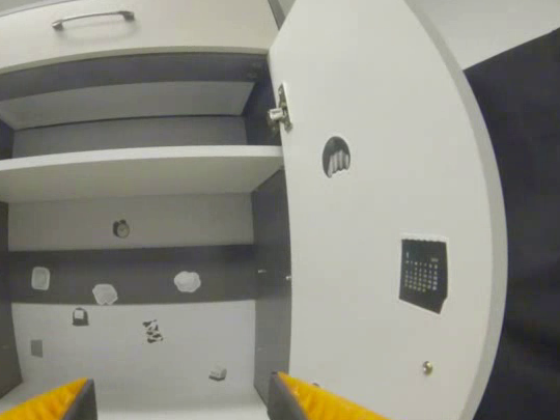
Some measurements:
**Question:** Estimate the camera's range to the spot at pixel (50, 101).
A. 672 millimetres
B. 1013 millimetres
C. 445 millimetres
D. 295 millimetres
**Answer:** C. 445 millimetres

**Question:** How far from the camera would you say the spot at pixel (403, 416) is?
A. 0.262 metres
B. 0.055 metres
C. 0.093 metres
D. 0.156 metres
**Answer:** D. 0.156 metres

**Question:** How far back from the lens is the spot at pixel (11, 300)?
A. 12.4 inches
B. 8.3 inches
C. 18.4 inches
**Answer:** C. 18.4 inches

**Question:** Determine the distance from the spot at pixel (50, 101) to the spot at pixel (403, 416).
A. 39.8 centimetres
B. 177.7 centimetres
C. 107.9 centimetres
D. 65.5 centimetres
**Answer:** D. 65.5 centimetres

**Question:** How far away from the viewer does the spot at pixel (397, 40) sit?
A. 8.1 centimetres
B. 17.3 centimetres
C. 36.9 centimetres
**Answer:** B. 17.3 centimetres

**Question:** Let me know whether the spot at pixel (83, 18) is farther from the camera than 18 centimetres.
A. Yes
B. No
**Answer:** A. Yes

